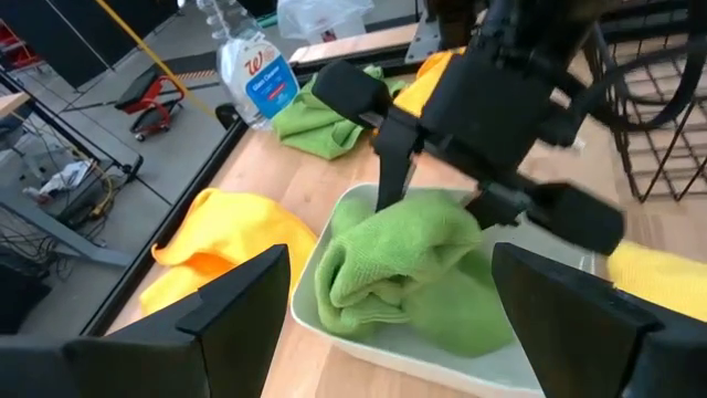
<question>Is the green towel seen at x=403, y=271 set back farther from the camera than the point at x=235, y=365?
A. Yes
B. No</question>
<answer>A</answer>
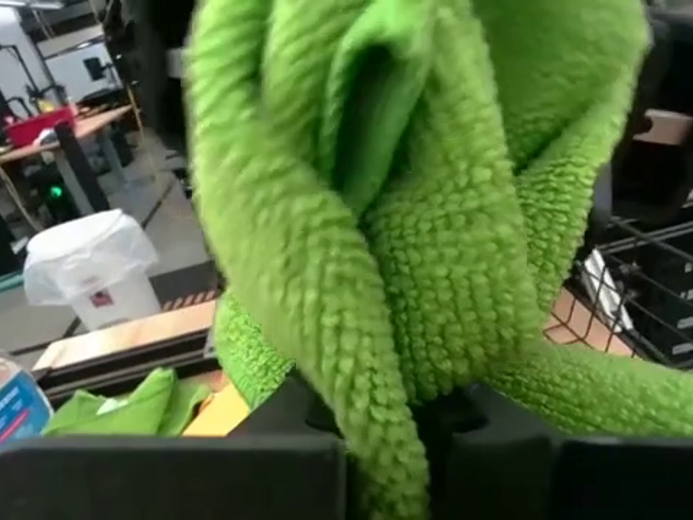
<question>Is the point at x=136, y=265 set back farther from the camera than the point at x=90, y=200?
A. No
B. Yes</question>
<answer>A</answer>
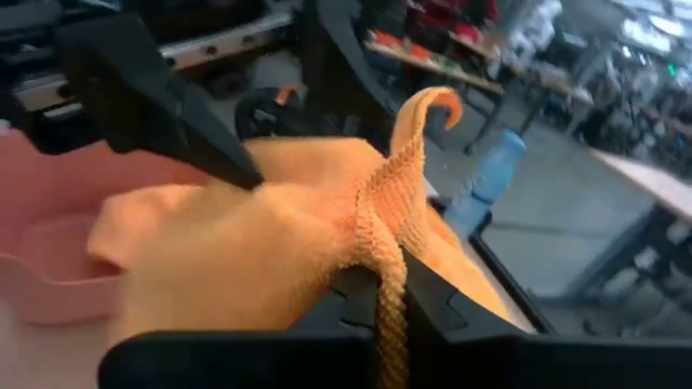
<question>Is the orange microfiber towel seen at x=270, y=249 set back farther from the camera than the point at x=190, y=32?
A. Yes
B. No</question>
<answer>B</answer>
